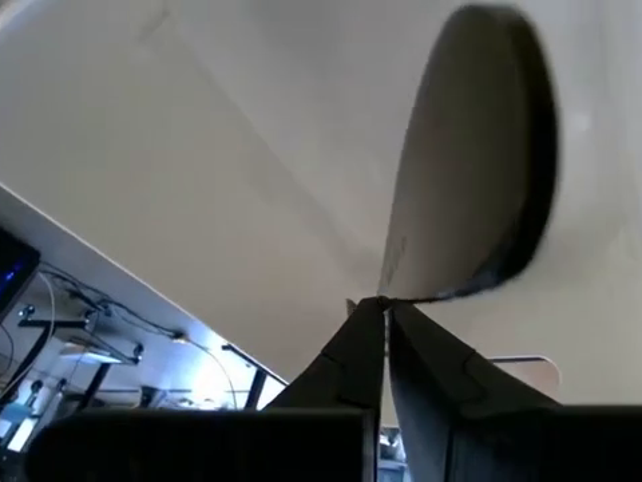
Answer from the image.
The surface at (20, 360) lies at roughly 284.4 cm from the camera.
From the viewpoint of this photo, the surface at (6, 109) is 10.7 cm away.
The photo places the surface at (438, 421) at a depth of 6.4 cm.
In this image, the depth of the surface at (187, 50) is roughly 14.6 cm.
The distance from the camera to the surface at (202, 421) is 3.5 cm.
